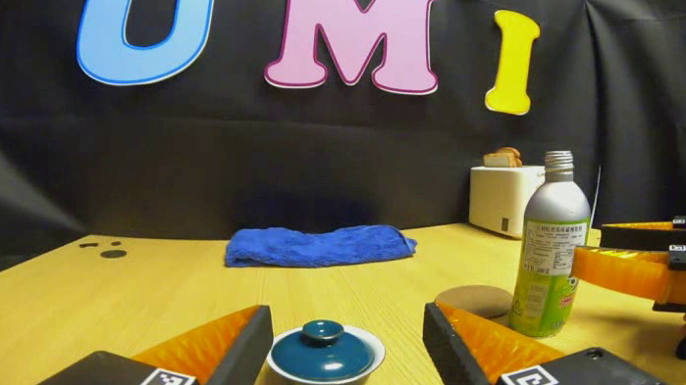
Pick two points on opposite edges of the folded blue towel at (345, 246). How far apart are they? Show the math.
Real size ≈ 32.4 cm
Edge pixels: (225, 249), (415, 245)
Apparent size = √((415 − 225)² + (249 − 245)²) = 190 px
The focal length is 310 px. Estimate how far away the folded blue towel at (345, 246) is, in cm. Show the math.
Depth = focal length × real size / apparent size = 310 × 32.4 / 190 = 52.9 cm
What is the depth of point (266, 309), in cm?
13.9
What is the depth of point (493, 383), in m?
0.07
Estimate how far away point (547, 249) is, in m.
0.20
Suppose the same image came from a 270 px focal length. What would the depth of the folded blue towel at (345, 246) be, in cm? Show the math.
Depth = focal length × real size / apparent size = 270 × 32.4 / 190 = 46.0 cm
